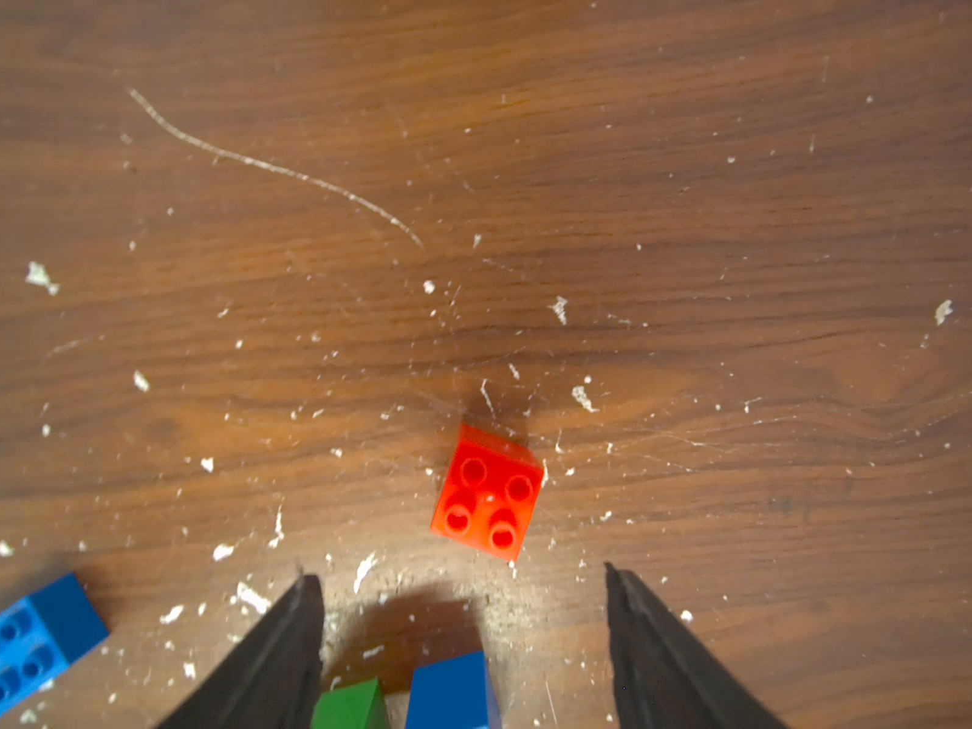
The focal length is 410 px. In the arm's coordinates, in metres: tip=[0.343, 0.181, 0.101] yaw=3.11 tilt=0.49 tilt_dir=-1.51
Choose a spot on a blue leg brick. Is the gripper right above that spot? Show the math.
Blue leg brick: pixel (451, 700)
Where the gripper would land: (460, 533)
Error right in the picture ≈ -0.004 m
Error up in the picture ≈ -0.068 m
Picture right, in the arm's axes = (cos(yaw), sin(yaw)) = (cos(3.11), sin(3.11)) = (-1.000, 0.032)
Picture up, in the arm's axes = (-sin(yaw), cos(yaw)) = (-0.032, -1.000)
Move = error right × picture right + error up × picture up = -0.004 × (-1.000, 0.032) + (-0.068) × (-0.032, -1.000) = (0.006, 0.068) m
Target = tip + move = (0.343, 0.181) + (0.006, 0.068) = (0.349, 0.249) m
Length of the move = √(0.006² + 0.068²) = 0.068 m
Lined up (within 0.02 m)? 0.068 ≥ 0.02, so no
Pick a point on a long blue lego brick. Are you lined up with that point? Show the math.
Long blue lego brick: pixel (50, 629)
Where the gripper would land: (460, 533)
Error right in the picture ≈ -0.164 m
Error up in the picture ≈ -0.046 m
Picture right, in the arm's axes = (cos(yaw), sin(yaw)) = (cos(3.11), sin(3.11)) = (-1.000, 0.032)
Picture up, in the arm's axes = (-sin(yaw), cos(yaw)) = (-0.032, -1.000)
Move = error right × picture right + error up × picture up = -0.164 × (-1.000, 0.032) + (-0.046) × (-0.032, -1.000) = (0.165, 0.041) m
Target = tip + move = (0.343, 0.181) + (0.165, 0.041) = (0.508, 0.222) m
Length of the move = √(0.165² + 0.041²) = 0.170 m
Lined up (within 0.02 m)? 0.170 ≥ 0.02, so no
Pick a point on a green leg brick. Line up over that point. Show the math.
Green leg brick: pixel (358, 705)
Where the gripper would land: (460, 533)
Error right in the picture ≈ -0.043 m
Error up in the picture ≈ -0.076 m
Picture right, in the arm's axes = (cos(yaw), sin(yaw)) = (cos(3.11), sin(3.11)) = (-1.000, 0.032)
Picture up, in the arm's axes = (-sin(yaw), cos(yaw)) = (-0.032, -1.000)
Move = error right × picture right + error up × picture up = -0.043 × (-1.000, 0.032) + (-0.076) × (-0.032, -1.000) = (0.045, 0.075) m
Target = tip + move = (0.343, 0.181) + (0.045, 0.075) = (0.388, 0.256) m
Length of the move = √(0.045² + 0.075²) = 0.087 m
Lined up before moving (within 0.02 m)? 0.087 ≥ 0.02, so no
